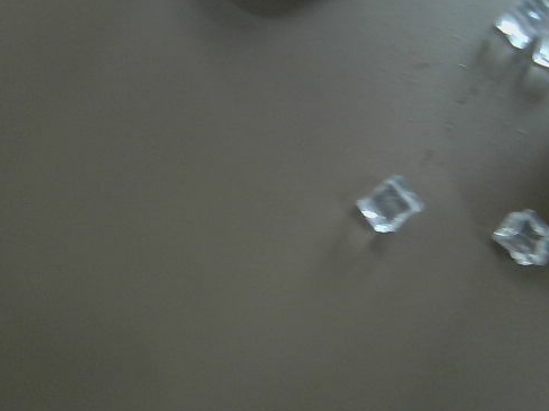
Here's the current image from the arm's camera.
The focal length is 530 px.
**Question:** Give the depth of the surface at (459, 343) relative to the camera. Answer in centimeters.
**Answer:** 27.3cm

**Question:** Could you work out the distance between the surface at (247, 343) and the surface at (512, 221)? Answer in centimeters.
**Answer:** 16.2cm

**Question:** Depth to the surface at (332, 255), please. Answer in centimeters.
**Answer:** 26.8cm

